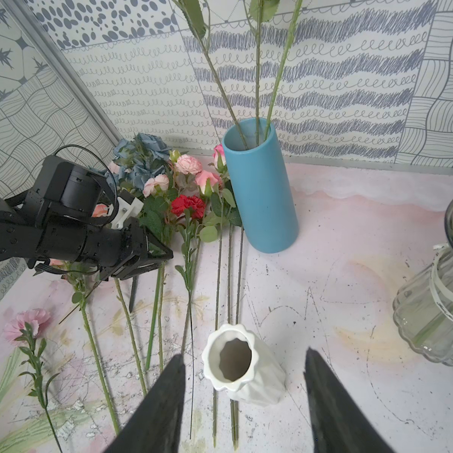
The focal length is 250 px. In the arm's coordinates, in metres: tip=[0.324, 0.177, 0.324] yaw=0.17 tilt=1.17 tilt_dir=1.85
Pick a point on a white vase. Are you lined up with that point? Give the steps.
White vase: at (228, 369)
Going straight down, the gripper lands at: (300, 423)
Error right in the picture ≈ -0.053 m
Error up in the picture ≈ 0.031 m
Picture right, in the arm's axes = (cos(yaw), sin(yaw)) = (cos(0.17), sin(0.17)) = (0.986, 0.169)
Picture up, in the arm's axes = (-sin(yaw), cos(yaw)) = (-0.169, 0.986)
Move = error right × picture right + error up × picture up = -0.053 × (0.986, 0.169) + 0.031 × (-0.169, 0.986) = (-0.057, 0.022) m
New position = tip + move = (0.324, 0.177) + (-0.057, 0.022) = (0.267, 0.199) m
Length of the move = √((-0.057)² + 0.022²) = 0.061 m
Lined up (within 0.02 m)? 0.061 ≥ 0.02, so no
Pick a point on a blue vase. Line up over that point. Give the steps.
Blue vase: at (256, 167)
Going straight down, the gripper lands at: (300, 423)
Error right in the picture ≈ -0.011 m
Error up in the picture ≈ 0.234 m
Picture right, in the arm's axes = (cos(yaw), sin(yaw)) = (cos(0.17), sin(0.17)) = (0.986, 0.169)
Picture up, in the arm's axes = (-sin(yaw), cos(yaw)) = (-0.169, 0.986)
Move = error right × picture right + error up × picture up = -0.011 × (0.986, 0.169) + 0.234 × (-0.169, 0.986) = (-0.050, 0.229) m
New position = tip + move = (0.324, 0.177) + (-0.050, 0.229) = (0.274, 0.406) m
Length of the move = √((-0.050)² + 0.229²) = 0.234 m
Lined up before moving (within 0.02 m)? 0.234 ≥ 0.02, so no
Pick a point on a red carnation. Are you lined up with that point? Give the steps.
Red carnation: at (183, 202)
Going straight down, the gripper lands at: (300, 423)
Error right in the picture ≈ -0.182 m
Error up in the picture ≈ 0.329 m
Picture right, in the arm's axes = (cos(yaw), sin(yaw)) = (cos(0.17), sin(0.17)) = (0.986, 0.169)
Picture up, in the arm's axes = (-sin(yaw), cos(yaw)) = (-0.169, 0.986)
Move = error right × picture right + error up × picture up = -0.182 × (0.986, 0.169) + 0.329 × (-0.169, 0.986) = (-0.235, 0.294) m
New position = tip + move = (0.324, 0.177) + (-0.235, 0.294) = (0.089, 0.471) m
Length of the move = √((-0.235)² + 0.294²) = 0.376 m
Lined up (within 0.02 m)? 0.376 ≥ 0.02, so no
